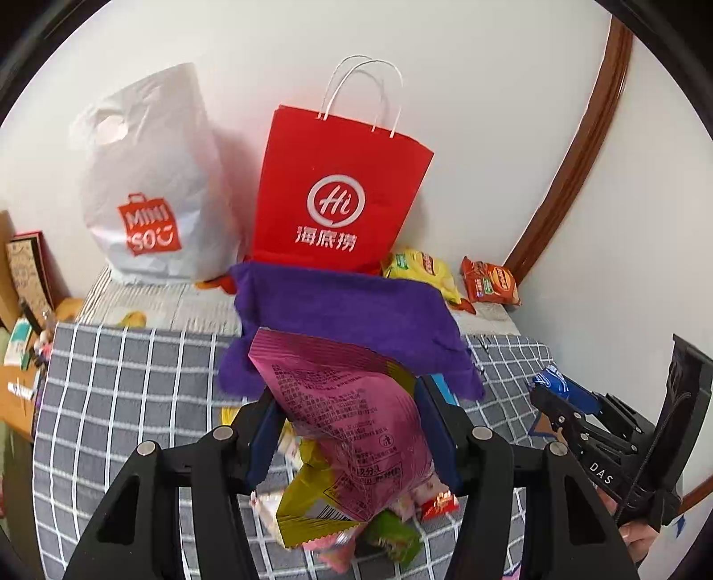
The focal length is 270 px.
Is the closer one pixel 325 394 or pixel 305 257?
pixel 325 394

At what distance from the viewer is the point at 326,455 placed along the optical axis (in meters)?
0.097

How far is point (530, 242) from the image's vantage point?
0.629m

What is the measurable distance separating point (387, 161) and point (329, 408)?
34.6 cm

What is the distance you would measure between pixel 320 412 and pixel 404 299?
417mm

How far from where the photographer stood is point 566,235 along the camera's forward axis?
1.795 feet

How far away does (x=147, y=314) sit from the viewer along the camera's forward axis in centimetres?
31.4

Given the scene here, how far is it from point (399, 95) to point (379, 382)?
467mm

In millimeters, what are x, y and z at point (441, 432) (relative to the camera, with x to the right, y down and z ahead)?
(29, 39, 77)

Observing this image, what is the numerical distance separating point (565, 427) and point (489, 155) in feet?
1.789

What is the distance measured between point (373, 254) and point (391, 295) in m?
0.084

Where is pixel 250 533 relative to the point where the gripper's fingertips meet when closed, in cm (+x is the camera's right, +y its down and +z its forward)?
(-9.5, 17.6, 5.1)

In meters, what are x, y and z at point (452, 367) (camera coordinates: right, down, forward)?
(0.156, 0.088, 0.398)

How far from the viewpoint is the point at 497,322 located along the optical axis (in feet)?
1.896

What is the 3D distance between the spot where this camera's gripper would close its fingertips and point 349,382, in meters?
0.025

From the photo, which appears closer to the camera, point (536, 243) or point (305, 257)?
point (305, 257)

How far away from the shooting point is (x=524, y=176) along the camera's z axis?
1.685 ft

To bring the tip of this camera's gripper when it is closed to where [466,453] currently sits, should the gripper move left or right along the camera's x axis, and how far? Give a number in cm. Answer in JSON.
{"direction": "right", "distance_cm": 3.4}

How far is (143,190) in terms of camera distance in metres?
0.239

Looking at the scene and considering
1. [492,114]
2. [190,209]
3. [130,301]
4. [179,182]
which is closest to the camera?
[179,182]

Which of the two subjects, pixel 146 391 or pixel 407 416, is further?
pixel 146 391

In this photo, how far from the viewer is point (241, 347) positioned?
0.952 feet

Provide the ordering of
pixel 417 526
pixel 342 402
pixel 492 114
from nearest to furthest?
pixel 342 402
pixel 417 526
pixel 492 114

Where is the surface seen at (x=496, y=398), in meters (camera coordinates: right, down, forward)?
(0.242, 0.148, 0.396)

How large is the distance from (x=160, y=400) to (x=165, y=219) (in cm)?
22.7

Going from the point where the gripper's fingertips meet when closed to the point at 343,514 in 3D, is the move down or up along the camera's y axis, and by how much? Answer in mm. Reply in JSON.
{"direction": "down", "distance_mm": 45}

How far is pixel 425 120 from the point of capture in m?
0.396
